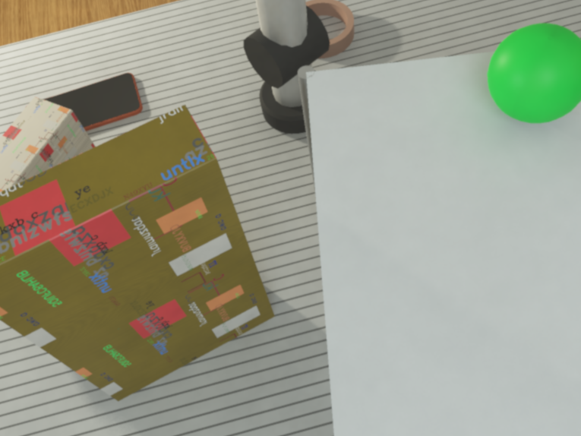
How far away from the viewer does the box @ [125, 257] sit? 47.8 centimeters.
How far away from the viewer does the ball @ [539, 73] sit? 40.0 centimeters.
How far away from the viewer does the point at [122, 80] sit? 89.8 centimeters.
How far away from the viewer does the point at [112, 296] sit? 51.1 centimeters.
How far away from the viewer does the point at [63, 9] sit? 207.3 centimeters.
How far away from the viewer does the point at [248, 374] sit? 67.9 centimeters.
